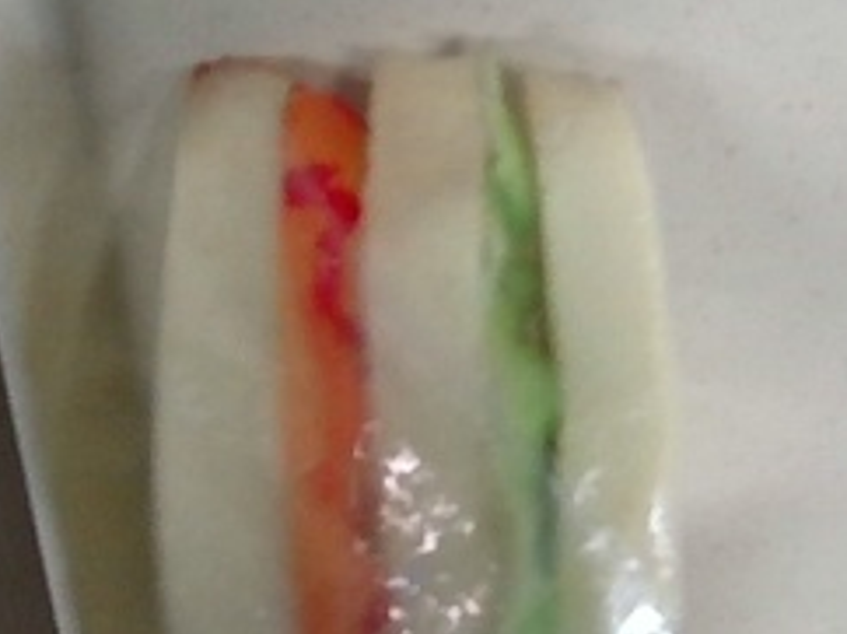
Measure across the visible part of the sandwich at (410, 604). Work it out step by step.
True size ~ 4.6 cm
Edges: (167, 618), (680, 589)
Size in the image = sqrt((680 - 167)**2 + (618 - 589)**2) = 514 px
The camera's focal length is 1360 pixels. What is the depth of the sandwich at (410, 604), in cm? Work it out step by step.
Distance from the camera = focal length * true size / size in the image = 1360 * 4.6 / 514 = 12.2 cm
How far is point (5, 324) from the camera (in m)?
0.15
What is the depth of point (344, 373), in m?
0.12
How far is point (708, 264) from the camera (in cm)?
16.4
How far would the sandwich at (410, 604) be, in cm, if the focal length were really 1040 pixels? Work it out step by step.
Distance from the camera = focal length * true size / size in the image = 1040 * 4.6 / 514 = 9.3 cm
